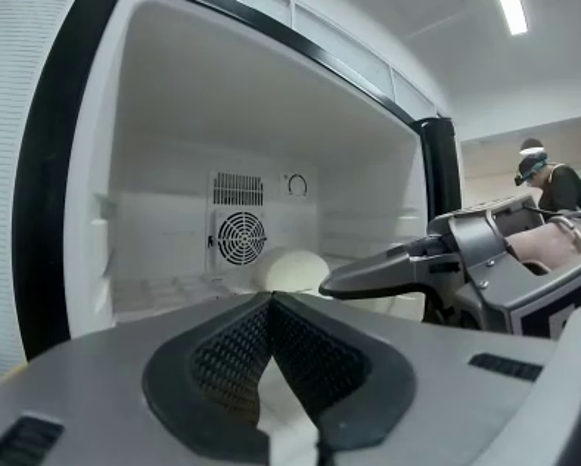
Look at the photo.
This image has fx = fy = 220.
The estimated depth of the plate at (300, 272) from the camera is 0.213 metres.
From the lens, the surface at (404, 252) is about 0.161 metres away.
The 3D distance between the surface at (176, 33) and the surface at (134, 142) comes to 0.174 metres.
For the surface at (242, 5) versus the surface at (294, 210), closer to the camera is the surface at (242, 5).
